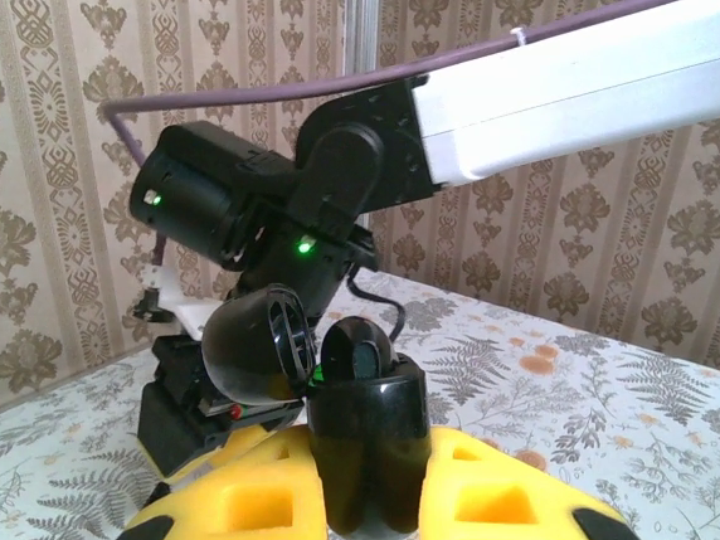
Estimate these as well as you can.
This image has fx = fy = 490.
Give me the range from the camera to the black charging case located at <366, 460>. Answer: It's 72 mm away.
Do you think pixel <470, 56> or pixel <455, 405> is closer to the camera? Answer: Pixel <470, 56> is in front.
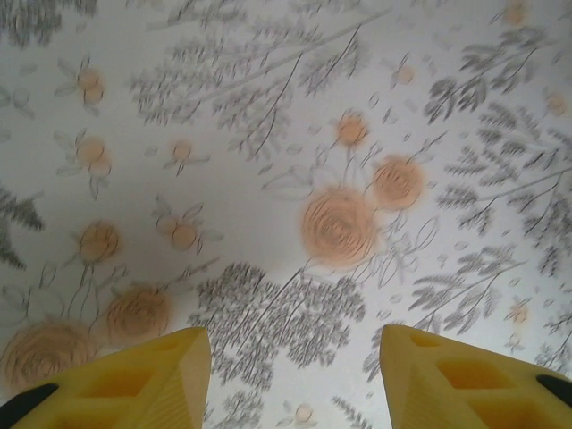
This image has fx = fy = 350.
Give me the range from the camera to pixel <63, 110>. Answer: It's 169 mm away.
